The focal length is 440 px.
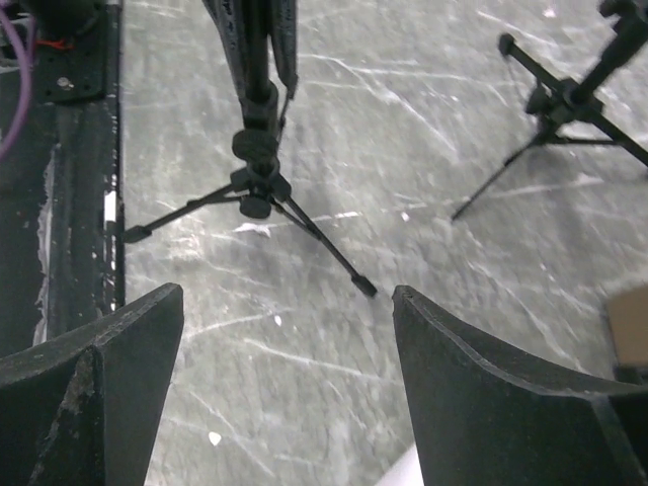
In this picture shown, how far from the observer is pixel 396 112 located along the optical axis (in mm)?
419

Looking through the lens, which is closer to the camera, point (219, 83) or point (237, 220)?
point (237, 220)

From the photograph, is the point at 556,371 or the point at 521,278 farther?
the point at 521,278

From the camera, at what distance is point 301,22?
44.9cm

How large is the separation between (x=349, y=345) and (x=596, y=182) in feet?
0.85

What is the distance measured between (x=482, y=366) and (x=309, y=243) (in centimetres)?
31.0

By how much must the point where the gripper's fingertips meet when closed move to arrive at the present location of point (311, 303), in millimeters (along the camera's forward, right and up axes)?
(226, 2, -33)

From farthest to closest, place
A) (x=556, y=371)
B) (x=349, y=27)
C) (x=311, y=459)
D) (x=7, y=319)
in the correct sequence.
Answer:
(x=349, y=27), (x=7, y=319), (x=311, y=459), (x=556, y=371)

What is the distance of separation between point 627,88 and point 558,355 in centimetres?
25.9

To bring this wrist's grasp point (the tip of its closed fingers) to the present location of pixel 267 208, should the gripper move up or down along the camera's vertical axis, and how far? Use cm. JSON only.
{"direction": "up", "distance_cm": 4.2}

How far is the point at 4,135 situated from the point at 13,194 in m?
0.07

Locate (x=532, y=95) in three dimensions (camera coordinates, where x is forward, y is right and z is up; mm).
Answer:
(355, 165, 117)

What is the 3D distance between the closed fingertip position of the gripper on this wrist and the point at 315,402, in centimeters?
23.3

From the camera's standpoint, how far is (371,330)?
1.207 feet

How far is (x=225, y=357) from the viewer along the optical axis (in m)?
0.36

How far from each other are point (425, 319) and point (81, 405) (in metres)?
0.08

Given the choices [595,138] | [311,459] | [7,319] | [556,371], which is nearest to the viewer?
[556,371]

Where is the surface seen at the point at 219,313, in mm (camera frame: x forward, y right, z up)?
(375, -91, -61)

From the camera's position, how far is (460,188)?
1.305ft

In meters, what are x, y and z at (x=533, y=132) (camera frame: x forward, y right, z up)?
(0.409, 0.191, 0.101)

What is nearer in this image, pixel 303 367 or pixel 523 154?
pixel 303 367

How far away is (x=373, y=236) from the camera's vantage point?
1.274 feet

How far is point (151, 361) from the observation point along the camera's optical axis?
11.8 cm

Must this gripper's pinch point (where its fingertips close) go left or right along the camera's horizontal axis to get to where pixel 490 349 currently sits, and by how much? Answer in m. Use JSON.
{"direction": "right", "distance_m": 0.047}

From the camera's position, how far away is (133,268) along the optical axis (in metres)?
0.39

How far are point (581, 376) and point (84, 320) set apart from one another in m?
0.39

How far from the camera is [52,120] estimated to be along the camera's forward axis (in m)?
0.42
